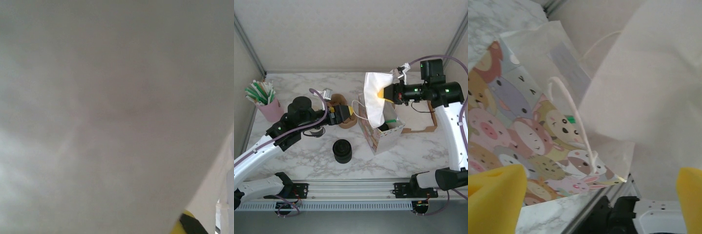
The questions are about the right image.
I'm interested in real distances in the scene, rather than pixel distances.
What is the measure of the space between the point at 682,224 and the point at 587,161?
300 mm

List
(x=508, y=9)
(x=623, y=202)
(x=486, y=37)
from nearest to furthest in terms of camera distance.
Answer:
(x=623, y=202) < (x=486, y=37) < (x=508, y=9)

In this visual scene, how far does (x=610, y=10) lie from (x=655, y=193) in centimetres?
72.8

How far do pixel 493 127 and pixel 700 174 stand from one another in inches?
9.01

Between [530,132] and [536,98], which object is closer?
[536,98]

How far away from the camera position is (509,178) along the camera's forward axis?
8.2 cm

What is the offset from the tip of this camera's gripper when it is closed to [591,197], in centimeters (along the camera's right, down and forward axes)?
(1.0, 20.7, 46.6)

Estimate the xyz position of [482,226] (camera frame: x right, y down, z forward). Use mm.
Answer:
(-34, 36, 65)

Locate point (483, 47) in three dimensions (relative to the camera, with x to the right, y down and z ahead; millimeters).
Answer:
(-247, -169, 481)

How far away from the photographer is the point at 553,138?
210mm

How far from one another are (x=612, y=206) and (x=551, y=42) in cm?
53.2

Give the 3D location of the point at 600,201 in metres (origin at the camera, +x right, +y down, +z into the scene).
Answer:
(0.045, 0.252, 0.569)

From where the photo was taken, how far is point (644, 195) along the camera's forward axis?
2.535 ft

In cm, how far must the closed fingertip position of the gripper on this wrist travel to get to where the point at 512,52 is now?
13.8

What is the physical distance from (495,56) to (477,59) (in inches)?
12.90

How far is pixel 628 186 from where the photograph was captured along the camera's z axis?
741 mm

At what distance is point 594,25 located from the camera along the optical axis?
0.74 meters

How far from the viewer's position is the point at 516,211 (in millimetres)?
89

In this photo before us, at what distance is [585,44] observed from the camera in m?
0.78

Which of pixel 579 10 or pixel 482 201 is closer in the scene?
pixel 482 201

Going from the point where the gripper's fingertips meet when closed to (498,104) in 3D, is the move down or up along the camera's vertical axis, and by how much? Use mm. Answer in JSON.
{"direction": "up", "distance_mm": 42}

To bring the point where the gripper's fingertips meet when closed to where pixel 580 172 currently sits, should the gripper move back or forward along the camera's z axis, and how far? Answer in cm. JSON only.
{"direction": "forward", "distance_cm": 14.0}

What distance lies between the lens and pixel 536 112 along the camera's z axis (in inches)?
7.83

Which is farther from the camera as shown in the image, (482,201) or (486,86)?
(486,86)

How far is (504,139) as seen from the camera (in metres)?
0.24

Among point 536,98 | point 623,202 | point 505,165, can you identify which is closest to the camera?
point 536,98

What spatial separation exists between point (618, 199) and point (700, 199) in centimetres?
45.1
